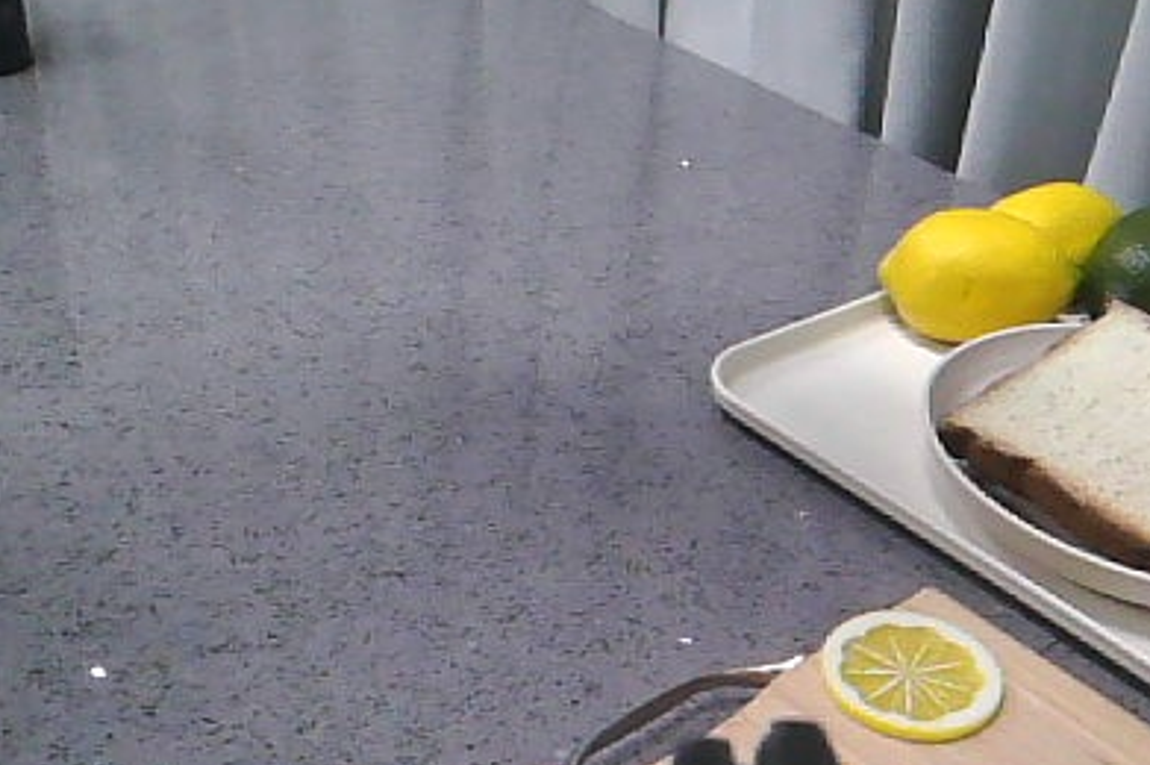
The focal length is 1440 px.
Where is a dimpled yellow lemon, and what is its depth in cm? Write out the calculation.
Position in the image: (966, 275)
Opposite edges: (885, 293), (1056, 250)
Size in the image = √((1056 - 885)² + (293 - 250)²) = 176 px
Actual size ≈ 8.0 cm
Depth = focal length · actual size / size in the image = 1440 · 8.0 / 176 = 65.5 cm
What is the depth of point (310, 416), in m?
0.585
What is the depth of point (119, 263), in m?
0.673
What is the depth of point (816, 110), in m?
0.963
